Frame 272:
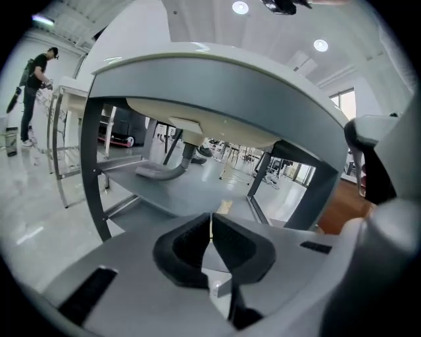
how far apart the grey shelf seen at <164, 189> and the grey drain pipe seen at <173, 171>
roughly 7.2 cm

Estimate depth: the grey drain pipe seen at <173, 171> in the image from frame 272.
roughly 33.7 cm

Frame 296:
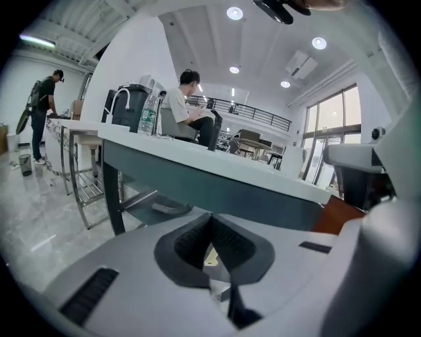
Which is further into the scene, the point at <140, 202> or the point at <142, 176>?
the point at <140, 202>

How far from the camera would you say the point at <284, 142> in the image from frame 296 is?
roughly 562.8 cm

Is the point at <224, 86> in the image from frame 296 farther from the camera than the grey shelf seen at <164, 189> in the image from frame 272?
yes

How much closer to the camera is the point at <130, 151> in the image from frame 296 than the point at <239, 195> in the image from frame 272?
29.6 cm

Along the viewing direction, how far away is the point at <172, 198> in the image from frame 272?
roughly 30.4 cm

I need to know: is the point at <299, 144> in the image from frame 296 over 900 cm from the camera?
no

